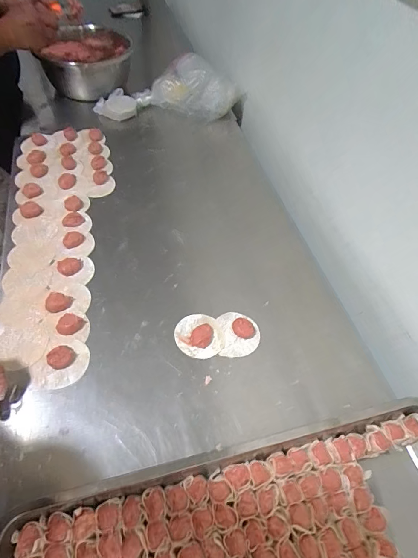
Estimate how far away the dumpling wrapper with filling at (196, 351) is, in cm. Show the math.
Endpoints: (173, 337), (223, 337)
True span: about 8.3 cm
Span in the image = 223 - 173 = 50 px
Focal length: about 340 px
Depth = focal length * true span / span in the image = 340 * 8.3 / 50 = 56.4 cm
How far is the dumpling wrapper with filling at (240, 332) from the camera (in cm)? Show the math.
Endpoints: (235, 312), (235, 358)
True span: about 7.9 cm
Span in the image = 358 - 312 = 46 px
Depth = focal length * true span / span in the image = 340 * 7.9 / 46 = 58.4 cm
